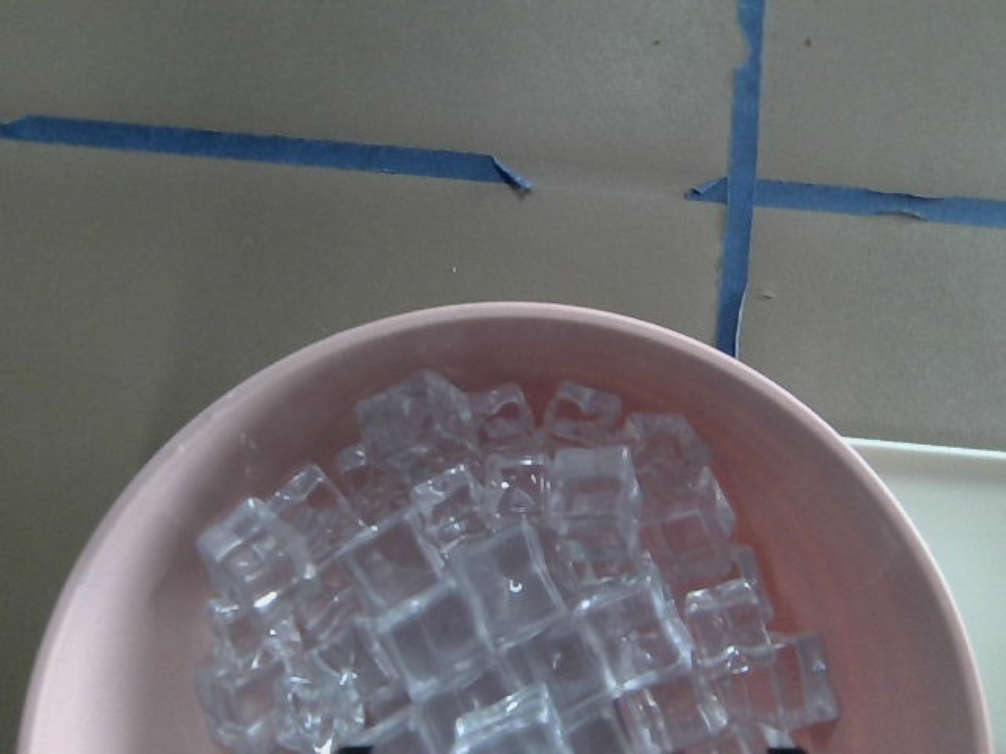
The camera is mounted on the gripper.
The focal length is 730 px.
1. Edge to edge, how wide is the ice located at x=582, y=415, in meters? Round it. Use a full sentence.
A grasp on the ice located at x=582, y=415 requires a jaw opening of about 0.02 m.
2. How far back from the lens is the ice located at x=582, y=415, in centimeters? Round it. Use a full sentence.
The z-distance from the camera to the ice located at x=582, y=415 is 20 cm.
